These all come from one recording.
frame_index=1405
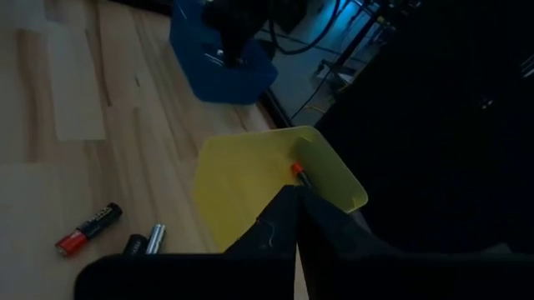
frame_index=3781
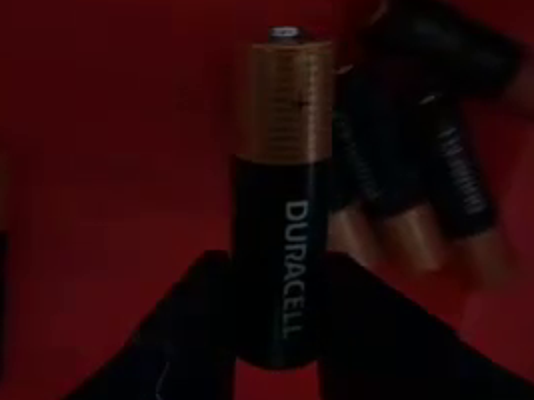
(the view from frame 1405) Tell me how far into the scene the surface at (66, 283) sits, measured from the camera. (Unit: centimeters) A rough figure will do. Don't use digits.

nineteen centimetres

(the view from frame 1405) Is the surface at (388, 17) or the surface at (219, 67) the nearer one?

the surface at (219, 67)

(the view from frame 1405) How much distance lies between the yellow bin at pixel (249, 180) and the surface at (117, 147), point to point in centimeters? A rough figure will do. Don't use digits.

fifteen centimetres

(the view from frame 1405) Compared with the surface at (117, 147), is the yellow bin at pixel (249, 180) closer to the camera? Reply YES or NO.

NO

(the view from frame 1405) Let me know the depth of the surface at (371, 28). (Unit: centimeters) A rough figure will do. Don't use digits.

two hundred seventy-eight centimetres

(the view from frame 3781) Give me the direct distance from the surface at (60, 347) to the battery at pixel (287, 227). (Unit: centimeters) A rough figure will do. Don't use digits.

seven centimetres

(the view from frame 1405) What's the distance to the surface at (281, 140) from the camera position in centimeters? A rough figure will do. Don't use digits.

thirty-seven centimetres

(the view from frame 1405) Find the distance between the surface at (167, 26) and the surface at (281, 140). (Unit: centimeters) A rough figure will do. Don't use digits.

thirty-two centimetres

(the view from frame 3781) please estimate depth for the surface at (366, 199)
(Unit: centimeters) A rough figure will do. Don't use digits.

fourteen centimetres

